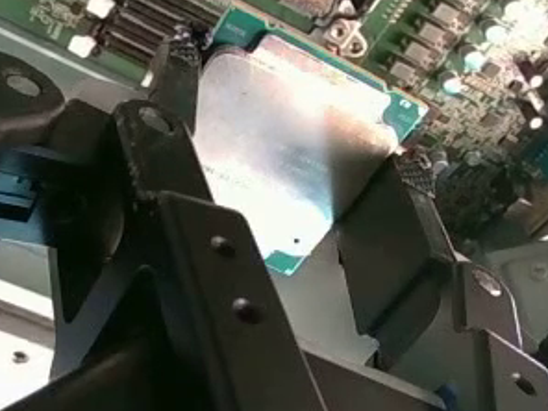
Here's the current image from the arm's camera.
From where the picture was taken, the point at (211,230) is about 3.5 in away.
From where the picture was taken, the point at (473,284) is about 4.8 in away.
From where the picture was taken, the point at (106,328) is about 3.8 in away.
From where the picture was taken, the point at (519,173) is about 14.2 in away.
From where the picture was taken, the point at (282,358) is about 3.0 in away.
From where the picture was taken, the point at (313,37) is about 12.5 in away.
